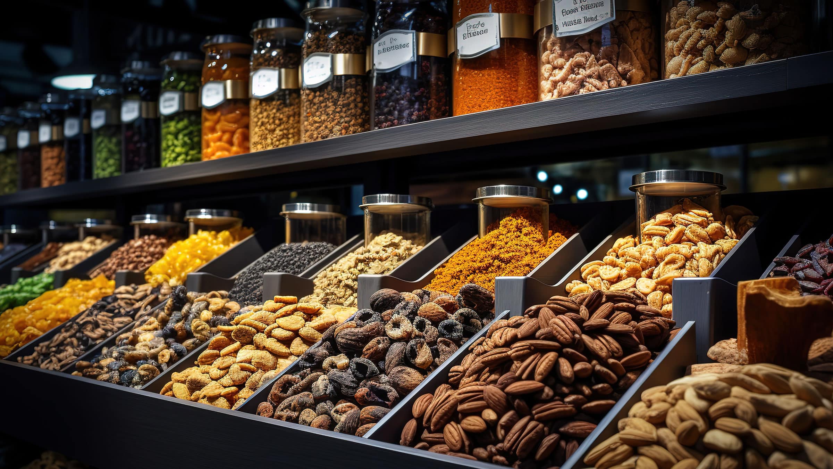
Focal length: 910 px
larger_object the glass jar at pixel (x=276, y=84) or the jar lid at pixel (x=676, y=182): The glass jar.
the glass jar at pixel (x=276, y=84) span across: 8 cm.
the turmeric powder pile at pixel (x=502, y=252)/the glass jar at pixel (x=276, y=84) farther from lens: The glass jar.
depth of the pile of pecan at pixel (x=540, y=380): 91 cm.
